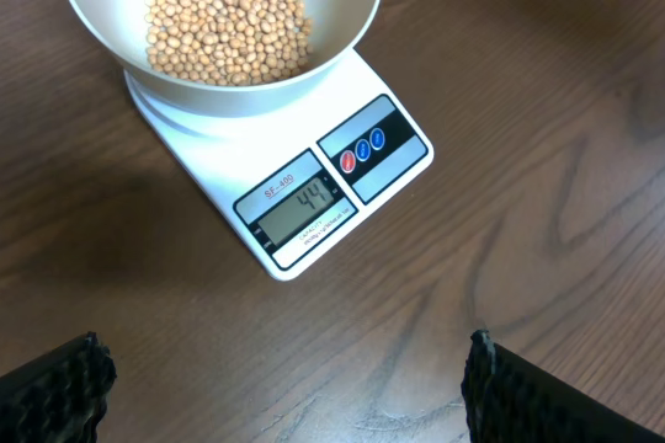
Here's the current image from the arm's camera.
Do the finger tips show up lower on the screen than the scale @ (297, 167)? Yes
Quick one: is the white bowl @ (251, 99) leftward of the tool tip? Yes
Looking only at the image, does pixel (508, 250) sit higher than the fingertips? Yes
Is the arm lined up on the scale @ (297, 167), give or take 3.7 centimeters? Yes
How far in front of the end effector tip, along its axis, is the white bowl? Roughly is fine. 14 centimeters
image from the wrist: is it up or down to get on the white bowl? Up
